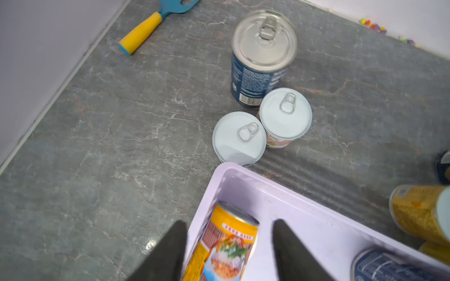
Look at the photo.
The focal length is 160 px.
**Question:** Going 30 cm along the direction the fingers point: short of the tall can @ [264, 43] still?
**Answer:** no

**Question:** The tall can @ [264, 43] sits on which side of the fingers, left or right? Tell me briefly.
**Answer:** right

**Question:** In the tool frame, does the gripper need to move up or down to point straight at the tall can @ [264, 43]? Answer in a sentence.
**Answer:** Shift up.

